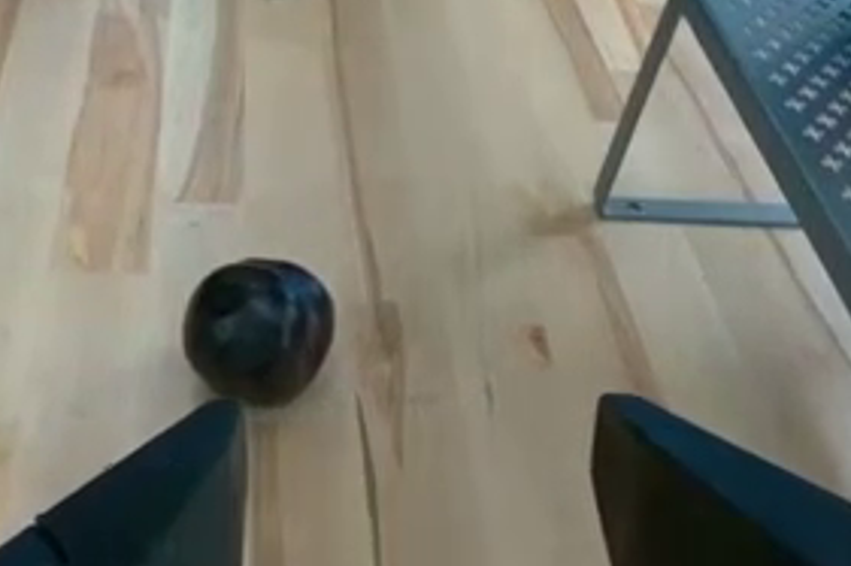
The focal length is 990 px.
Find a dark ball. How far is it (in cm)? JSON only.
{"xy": [255, 334], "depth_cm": 36.2}
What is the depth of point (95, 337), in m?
0.416
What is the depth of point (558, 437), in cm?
40.5
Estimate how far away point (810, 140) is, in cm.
33.3
